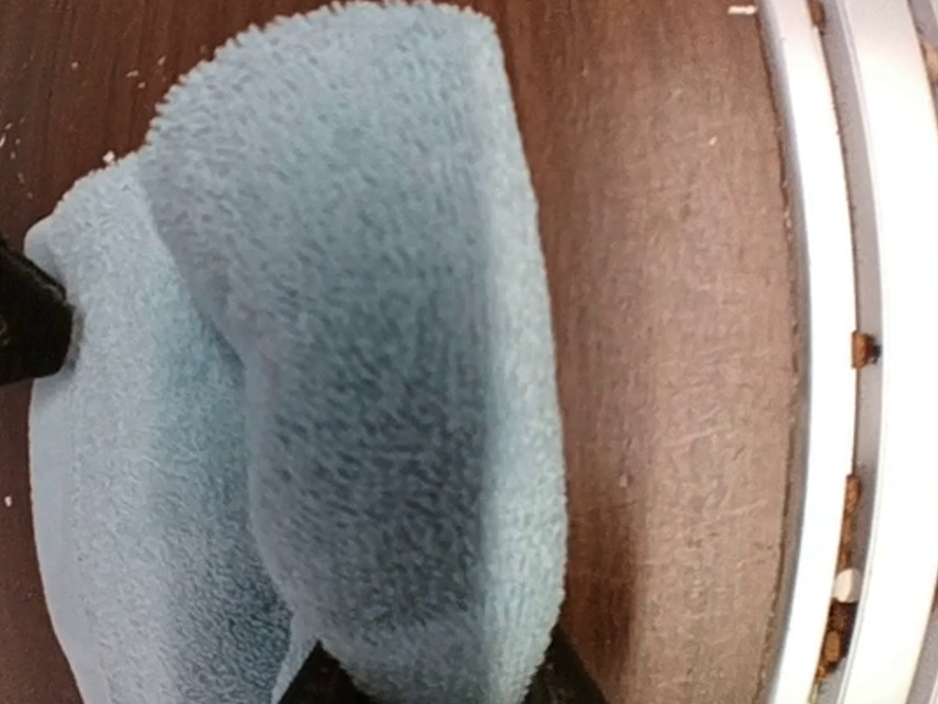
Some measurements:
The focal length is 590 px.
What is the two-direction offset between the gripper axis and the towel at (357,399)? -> left: 1.2 centimetres, up: 4.4 centimetres
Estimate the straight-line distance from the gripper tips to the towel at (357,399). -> 4.6 centimetres
